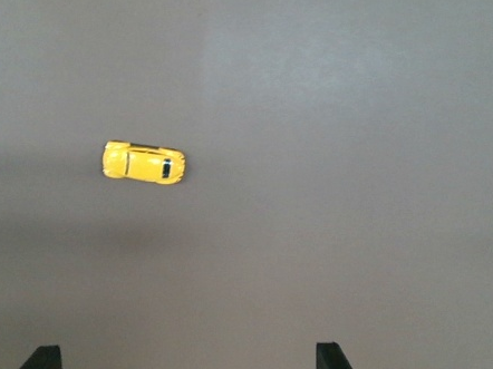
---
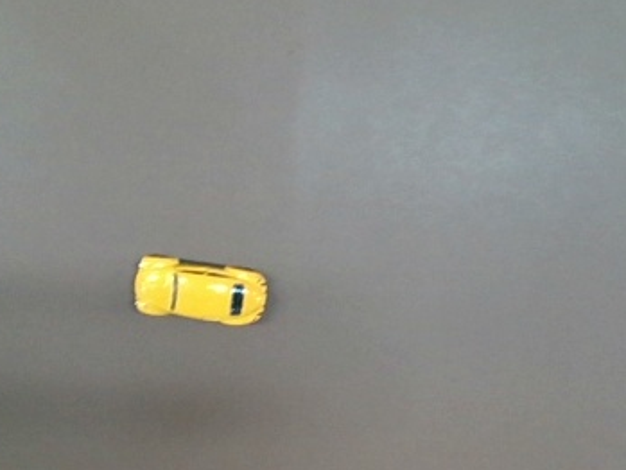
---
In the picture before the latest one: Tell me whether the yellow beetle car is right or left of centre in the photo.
left
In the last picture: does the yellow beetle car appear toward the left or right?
left
